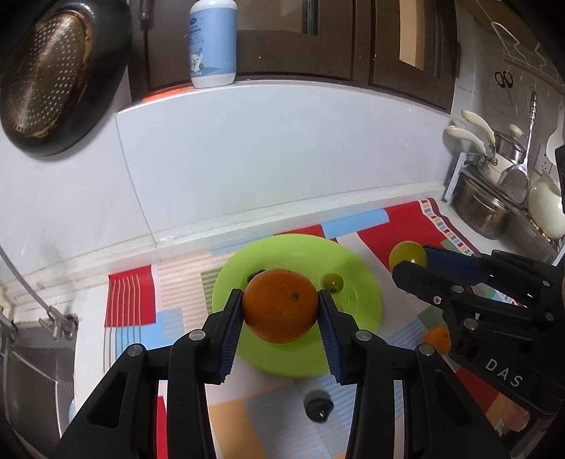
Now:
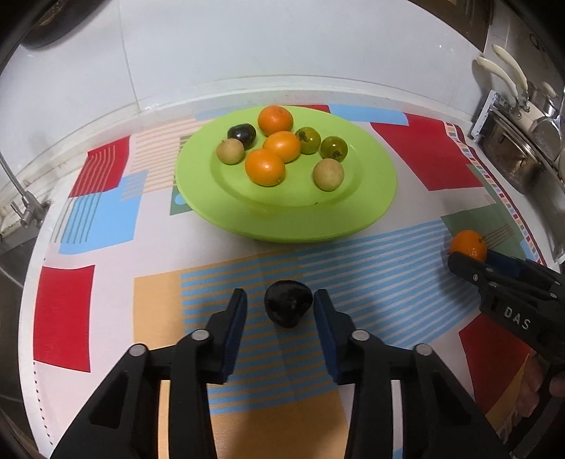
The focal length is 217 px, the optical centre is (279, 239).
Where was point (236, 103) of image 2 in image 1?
[243, 236]
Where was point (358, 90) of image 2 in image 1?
[344, 202]
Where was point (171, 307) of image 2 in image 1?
[242, 422]
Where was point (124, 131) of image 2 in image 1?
[143, 260]
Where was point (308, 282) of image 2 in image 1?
[328, 392]
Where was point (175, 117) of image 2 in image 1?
[190, 250]
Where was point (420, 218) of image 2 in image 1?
[401, 323]
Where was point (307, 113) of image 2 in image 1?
[305, 241]
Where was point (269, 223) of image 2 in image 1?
[298, 362]
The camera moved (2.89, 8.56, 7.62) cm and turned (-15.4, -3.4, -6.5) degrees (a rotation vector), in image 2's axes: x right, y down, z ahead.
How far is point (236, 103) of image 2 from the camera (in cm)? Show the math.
Same point in image 1: (243, 236)
Lens distortion: too large to triangulate
Depth ≈ 25.1 cm
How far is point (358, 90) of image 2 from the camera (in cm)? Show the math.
Same point in image 1: (344, 202)
Lens distortion: too large to triangulate
Depth ≈ 27.0 cm
